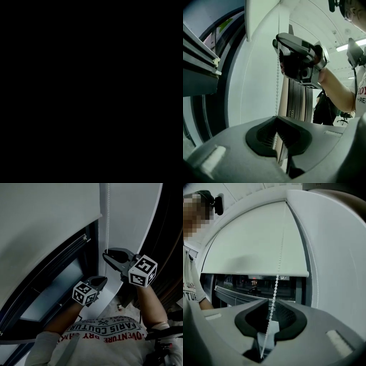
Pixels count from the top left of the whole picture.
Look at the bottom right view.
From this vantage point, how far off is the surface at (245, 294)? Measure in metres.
0.275 m
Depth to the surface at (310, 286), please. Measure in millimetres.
200 mm
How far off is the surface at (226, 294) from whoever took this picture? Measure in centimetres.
28.8 cm
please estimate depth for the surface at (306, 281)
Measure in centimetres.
20.9 cm
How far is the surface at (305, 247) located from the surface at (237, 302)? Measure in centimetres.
48.3 cm
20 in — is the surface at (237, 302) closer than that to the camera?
Yes
